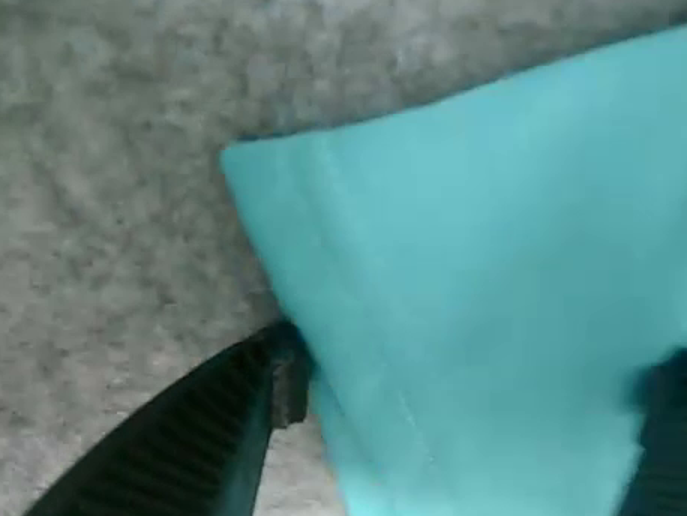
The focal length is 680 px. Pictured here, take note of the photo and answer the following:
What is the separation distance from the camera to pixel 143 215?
0.11 m

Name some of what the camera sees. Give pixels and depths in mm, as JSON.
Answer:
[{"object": "teal cloth", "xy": [539, 237], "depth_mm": 112}]

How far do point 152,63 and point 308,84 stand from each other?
0.02 metres

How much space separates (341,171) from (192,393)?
4.1 cm

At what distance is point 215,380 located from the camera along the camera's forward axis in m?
0.11

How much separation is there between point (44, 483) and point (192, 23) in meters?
0.11

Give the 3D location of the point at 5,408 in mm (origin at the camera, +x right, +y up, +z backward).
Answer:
(-68, -30, -138)

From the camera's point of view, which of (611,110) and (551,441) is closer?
(611,110)

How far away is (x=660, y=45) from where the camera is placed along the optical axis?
9.4 cm

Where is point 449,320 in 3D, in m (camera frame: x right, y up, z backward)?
(0.019, -0.011, -0.122)

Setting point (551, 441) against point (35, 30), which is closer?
point (35, 30)

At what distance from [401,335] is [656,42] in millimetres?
63

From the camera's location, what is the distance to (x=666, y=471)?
90mm

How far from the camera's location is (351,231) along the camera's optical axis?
112mm

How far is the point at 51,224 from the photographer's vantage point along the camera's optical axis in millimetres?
115

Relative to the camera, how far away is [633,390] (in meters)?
0.12

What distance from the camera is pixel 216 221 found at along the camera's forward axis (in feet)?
0.37
